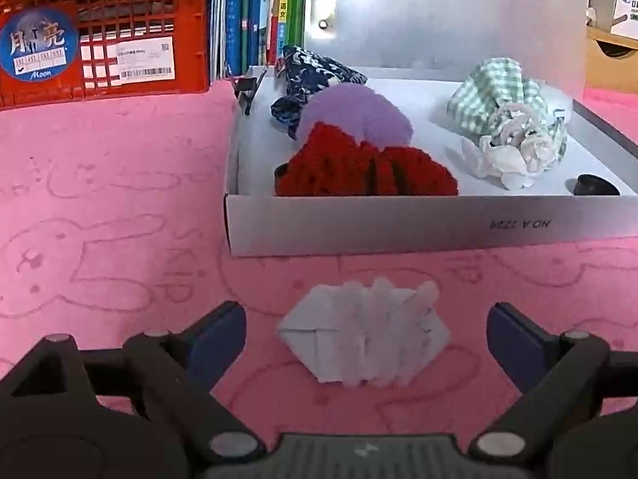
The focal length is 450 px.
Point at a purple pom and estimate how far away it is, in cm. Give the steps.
Position in the image: (363, 117)
Edge pixels: (300, 114), (407, 116)
Size in pixels = √((407 - 300)² + (116 - 114)²) = 107 px
Actual size ≈ 7.4 cm
Depth = focal length · actual size / size in pixels = 450 · 7.4 / 107 = 31.1 cm
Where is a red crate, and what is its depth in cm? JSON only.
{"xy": [60, 41], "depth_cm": 35.5}
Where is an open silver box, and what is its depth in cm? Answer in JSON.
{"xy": [454, 224], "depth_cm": 22.5}
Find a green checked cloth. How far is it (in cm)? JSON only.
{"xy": [496, 96], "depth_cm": 32.8}
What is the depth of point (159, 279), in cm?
19.6
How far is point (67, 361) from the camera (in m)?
0.076
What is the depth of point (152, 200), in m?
0.250
